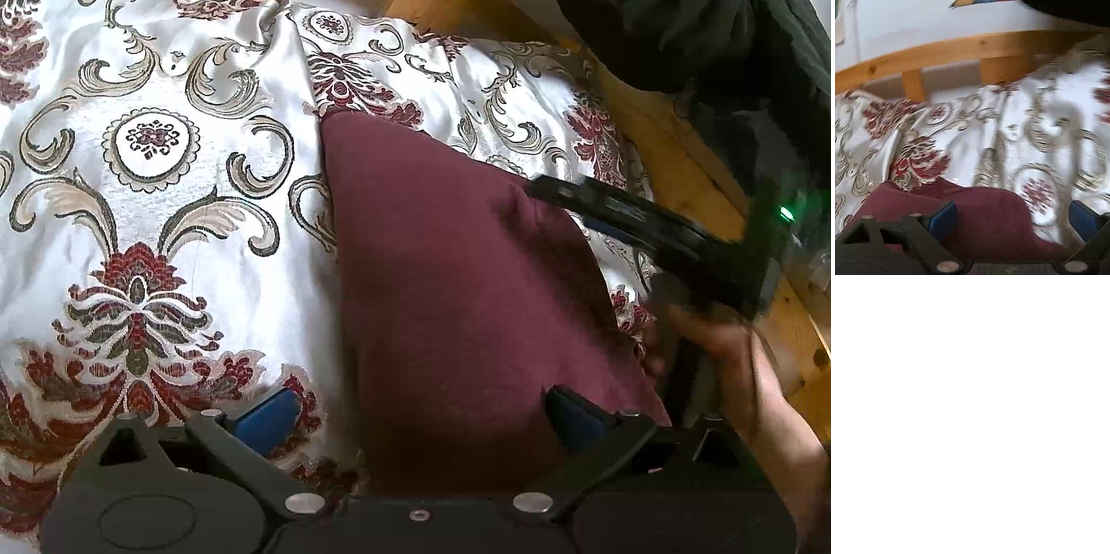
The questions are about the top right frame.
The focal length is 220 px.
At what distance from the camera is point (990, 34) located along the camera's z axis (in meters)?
0.444

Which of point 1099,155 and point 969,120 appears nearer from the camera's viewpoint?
point 1099,155

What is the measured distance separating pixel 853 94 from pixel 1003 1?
1.498 feet

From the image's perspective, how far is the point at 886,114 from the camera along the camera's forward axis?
502 millimetres

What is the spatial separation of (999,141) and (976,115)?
11.0 centimetres

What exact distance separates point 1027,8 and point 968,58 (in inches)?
7.69

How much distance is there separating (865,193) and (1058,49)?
0.470 metres

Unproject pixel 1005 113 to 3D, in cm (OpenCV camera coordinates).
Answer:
(5.2, -3.8, 34.1)

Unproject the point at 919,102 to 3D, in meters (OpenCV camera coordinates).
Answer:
(-0.127, -0.082, 0.506)

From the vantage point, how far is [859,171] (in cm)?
35.9

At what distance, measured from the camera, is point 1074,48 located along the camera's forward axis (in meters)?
0.341

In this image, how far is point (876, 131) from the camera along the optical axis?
1.590ft

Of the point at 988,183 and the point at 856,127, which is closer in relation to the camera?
the point at 988,183

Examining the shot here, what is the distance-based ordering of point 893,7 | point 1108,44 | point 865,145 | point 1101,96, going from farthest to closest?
1. point 893,7
2. point 865,145
3. point 1108,44
4. point 1101,96

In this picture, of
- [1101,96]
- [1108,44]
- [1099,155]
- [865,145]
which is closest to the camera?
[1099,155]

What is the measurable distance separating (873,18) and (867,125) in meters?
0.319

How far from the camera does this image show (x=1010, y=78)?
0.474 metres

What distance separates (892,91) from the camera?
54.7cm

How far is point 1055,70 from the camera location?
350 mm

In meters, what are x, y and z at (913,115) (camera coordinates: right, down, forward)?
(-0.129, -0.047, 0.460)

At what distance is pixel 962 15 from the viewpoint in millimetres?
491

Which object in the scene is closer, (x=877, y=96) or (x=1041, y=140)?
(x=1041, y=140)

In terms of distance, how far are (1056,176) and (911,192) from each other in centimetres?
18.1
